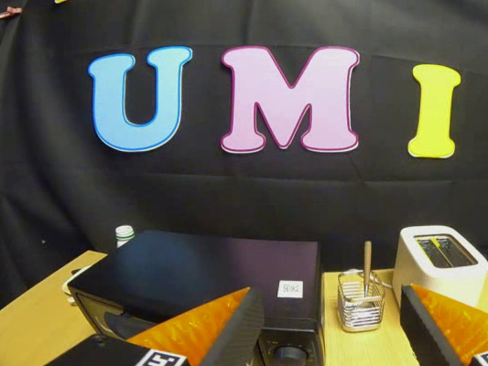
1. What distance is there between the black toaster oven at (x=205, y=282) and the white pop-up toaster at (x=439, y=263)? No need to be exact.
355 mm
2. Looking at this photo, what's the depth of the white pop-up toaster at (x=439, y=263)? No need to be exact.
390 mm
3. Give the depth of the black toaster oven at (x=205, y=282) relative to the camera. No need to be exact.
355 mm
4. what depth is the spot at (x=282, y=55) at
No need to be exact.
749 mm
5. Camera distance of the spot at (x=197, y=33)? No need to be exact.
767 mm
